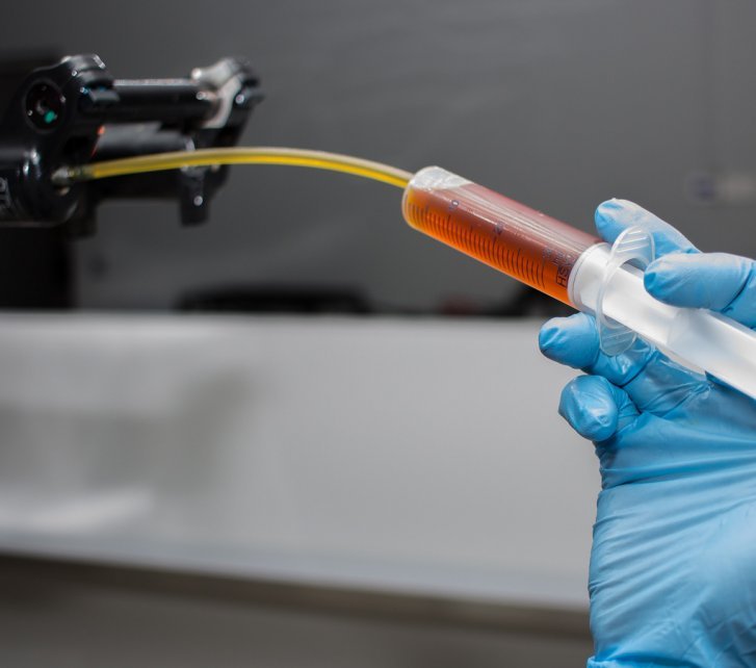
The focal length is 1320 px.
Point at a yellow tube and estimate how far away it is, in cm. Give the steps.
Pixel: (234, 159)
Opposite edges: (56, 172), (406, 172)
Apparent size = 406 - 56 = 350 px
Physical size: about 14.7 cm
Distance = focal length * physical size / apparent size = 1320 * 14.7 / 350 = 55.4 cm
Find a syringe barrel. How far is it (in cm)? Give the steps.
Pixel: (495, 229)
Opposite edges: (406, 189), (572, 266)
Apparent size = sqrt((572 - 406)^2 + (266 - 189)^2) = 183 px
Physical size: about 7.3 cm
Distance = focal length * physical size / apparent size = 1320 * 7.3 / 183 = 52.7 cm
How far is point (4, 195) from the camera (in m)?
0.557
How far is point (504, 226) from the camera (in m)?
0.518
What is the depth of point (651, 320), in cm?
49.4
